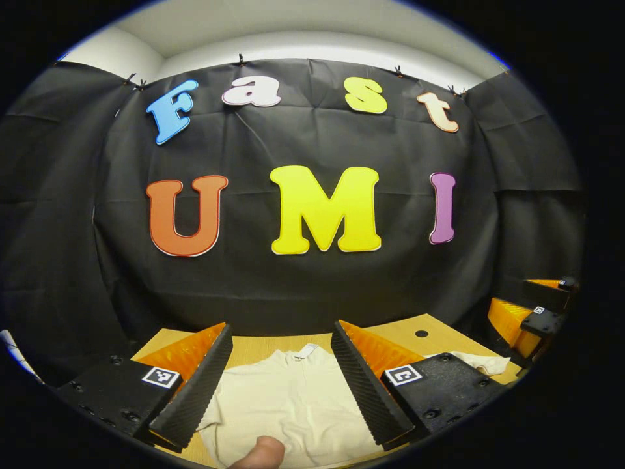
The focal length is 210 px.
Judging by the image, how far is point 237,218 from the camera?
1.983 ft

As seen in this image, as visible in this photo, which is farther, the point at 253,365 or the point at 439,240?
the point at 439,240

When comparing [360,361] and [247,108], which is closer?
[360,361]

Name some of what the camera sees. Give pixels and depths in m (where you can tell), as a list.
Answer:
- wooden table (443, 339): 0.516 m
- cream short-sleeved garment (286, 404)

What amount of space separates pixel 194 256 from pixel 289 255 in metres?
0.30

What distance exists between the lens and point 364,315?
67.6cm

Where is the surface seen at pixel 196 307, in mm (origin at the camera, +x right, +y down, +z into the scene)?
(-381, 277, 578)

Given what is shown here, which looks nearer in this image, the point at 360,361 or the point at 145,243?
the point at 360,361

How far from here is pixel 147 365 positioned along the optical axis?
0.05 meters

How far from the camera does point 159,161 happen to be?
56.1 cm

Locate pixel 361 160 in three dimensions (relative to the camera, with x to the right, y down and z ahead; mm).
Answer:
(170, -278, 646)

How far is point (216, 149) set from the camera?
0.60 metres

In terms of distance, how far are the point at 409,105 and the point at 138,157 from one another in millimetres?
1151

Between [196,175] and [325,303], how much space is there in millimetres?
647

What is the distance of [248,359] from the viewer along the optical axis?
1.555 feet

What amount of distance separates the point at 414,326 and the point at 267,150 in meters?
0.87

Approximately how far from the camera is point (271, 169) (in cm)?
60.9

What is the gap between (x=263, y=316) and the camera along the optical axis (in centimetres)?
61.6
